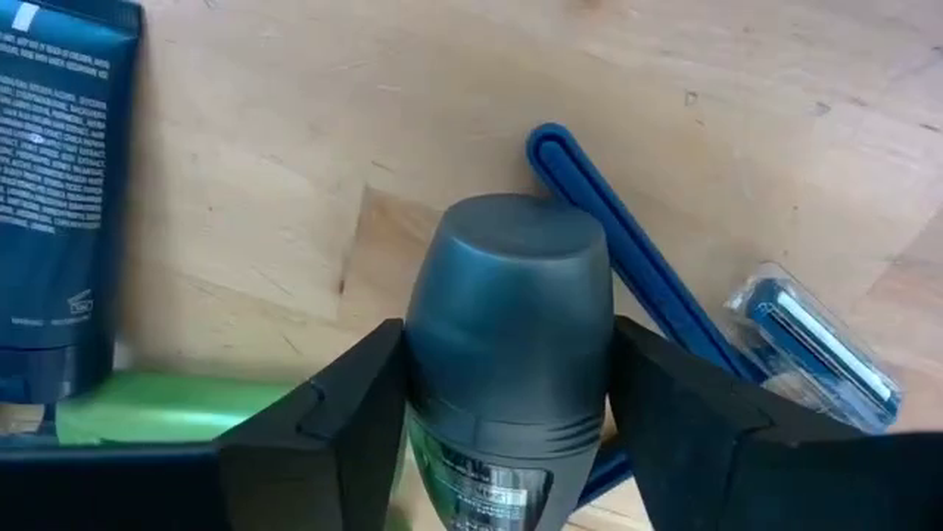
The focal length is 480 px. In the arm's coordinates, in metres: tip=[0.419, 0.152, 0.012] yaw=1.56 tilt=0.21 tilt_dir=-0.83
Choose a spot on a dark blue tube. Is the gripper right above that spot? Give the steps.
Dark blue tube: pixel (59, 192)
Going straight down, the gripper lands at: (517, 347)
Error right in the picture ≈ -0.110 m
Error up in the picture ≈ 0.030 m
Picture right, in the arm's axes = (cos(yaw), sin(yaw)) = (cos(1.56), sin(1.56)) = (0.011, 1.000)
Picture up, in the arm's axes = (-sin(yaw), cos(yaw)) = (-1.000, 0.011)
Move = error right * picture right + error up * picture up = -0.110 * (0.011, 1.000) + 0.030 * (-1.000, 0.011) = (-0.031, -0.110) m
New position = tip + move = (0.419, 0.152) + (-0.031, -0.110) = (0.388, 0.042) m
Distance to move = sqrt((-0.031)^2 + (-0.110)^2) = 0.114 m
Lined up (within 0.02 m)? 0.114 >= 0.02, so no
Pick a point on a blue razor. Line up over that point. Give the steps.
Blue razor: pixel (634, 280)
Going straight down, the gripper lands at: (517, 347)
Error right in the picture ≈ 0.026 m
Error up in the picture ≈ 0.013 m
Picture right, in the arm's axes = (cos(yaw), sin(yaw)) = (cos(1.56), sin(1.56)) = (0.011, 1.000)
Picture up, in the arm's axes = (-sin(yaw), cos(yaw)) = (-1.000, 0.011)
Move = error right * picture right + error up * picture up = 0.026 * (0.011, 1.000) + 0.013 * (-1.000, 0.011) = (-0.013, 0.026) m
New position = tip + move = (0.419, 0.152) + (-0.013, 0.026) = (0.406, 0.178) m
Distance to move = sqrt((-0.013)^2 + 0.026^2) = 0.029 m
Lined up before moving (within 0.02 m)? 0.029 >= 0.02, so no
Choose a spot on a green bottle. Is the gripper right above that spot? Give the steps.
Green bottle: pixel (179, 406)
Going straight down, the gripper lands at: (517, 347)
Error right in the picture ≈ -0.093 m
Error up in the picture ≈ -0.030 m
Picture right, in the arm's axes = (cos(yaw), sin(yaw)) = (cos(1.56), sin(1.56)) = (0.011, 1.000)
Picture up, in the arm's axes = (-sin(yaw), cos(yaw)) = (-1.000, 0.011)
Move = error right * picture right + error up * picture up = -0.093 * (0.011, 1.000) + (-0.030) * (-1.000, 0.011) = (0.029, -0.093) m
New position = tip + move = (0.419, 0.152) + (0.029, -0.093) = (0.448, 0.059) m
Distance to move = sqrt(0.029^2 + (-0.093)^2) = 0.097 m
Lined up (within 0.02 m)? 0.097 >= 0.02, so no
